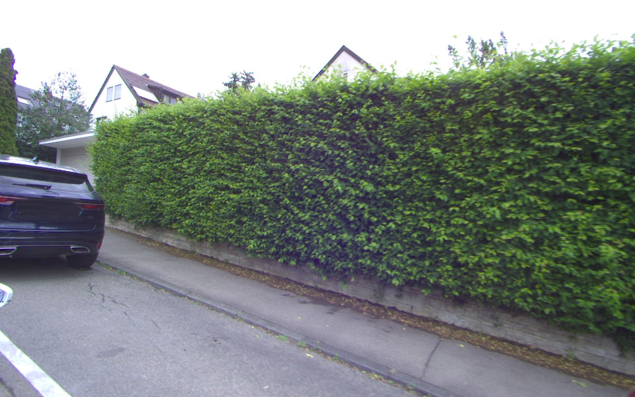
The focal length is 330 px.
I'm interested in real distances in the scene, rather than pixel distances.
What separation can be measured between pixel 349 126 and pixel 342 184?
2.78 ft

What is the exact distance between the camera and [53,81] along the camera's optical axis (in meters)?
20.1

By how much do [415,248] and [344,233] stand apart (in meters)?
1.06

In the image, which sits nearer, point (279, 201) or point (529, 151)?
point (529, 151)

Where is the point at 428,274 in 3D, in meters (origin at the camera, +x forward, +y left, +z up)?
(4.35, -1.46, -0.86)

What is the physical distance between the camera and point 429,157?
4275mm

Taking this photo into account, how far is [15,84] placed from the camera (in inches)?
712

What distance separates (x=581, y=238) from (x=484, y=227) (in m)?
0.94

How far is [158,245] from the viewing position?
791cm

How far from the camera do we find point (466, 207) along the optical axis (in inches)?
158

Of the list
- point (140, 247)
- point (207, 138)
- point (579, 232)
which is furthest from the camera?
point (140, 247)

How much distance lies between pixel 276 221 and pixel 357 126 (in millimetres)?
2117

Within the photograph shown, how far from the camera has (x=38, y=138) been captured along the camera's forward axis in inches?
771

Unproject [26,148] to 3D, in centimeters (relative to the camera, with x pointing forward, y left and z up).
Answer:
(1977, 1770, 346)

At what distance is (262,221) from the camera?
5.80 m

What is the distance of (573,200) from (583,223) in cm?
36

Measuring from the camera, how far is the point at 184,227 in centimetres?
689

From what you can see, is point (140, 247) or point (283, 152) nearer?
point (283, 152)

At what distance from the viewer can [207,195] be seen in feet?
20.6

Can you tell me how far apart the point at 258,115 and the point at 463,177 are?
352 cm

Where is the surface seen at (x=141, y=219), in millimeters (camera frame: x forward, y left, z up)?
(8263, 4503, -305)

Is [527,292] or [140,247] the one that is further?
[140,247]

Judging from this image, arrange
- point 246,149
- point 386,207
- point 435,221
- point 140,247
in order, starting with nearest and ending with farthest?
point 435,221 → point 386,207 → point 246,149 → point 140,247
